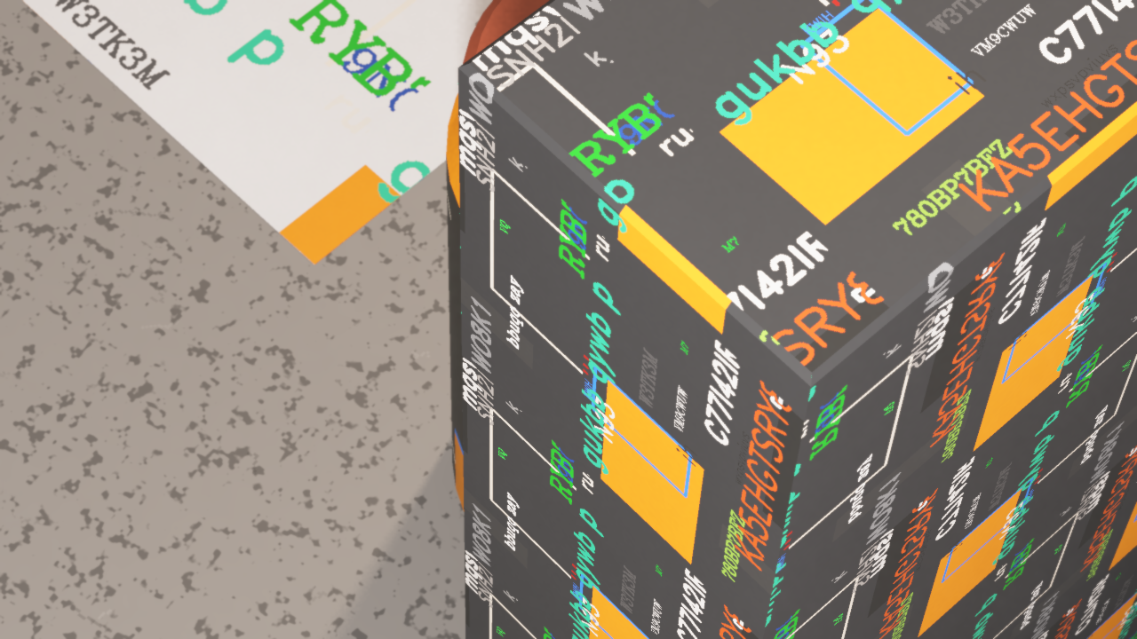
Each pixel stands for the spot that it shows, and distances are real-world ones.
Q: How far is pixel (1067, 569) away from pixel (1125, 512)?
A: 12 millimeters
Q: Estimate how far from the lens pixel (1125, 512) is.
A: 427 millimeters
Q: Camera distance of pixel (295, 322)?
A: 603 millimeters
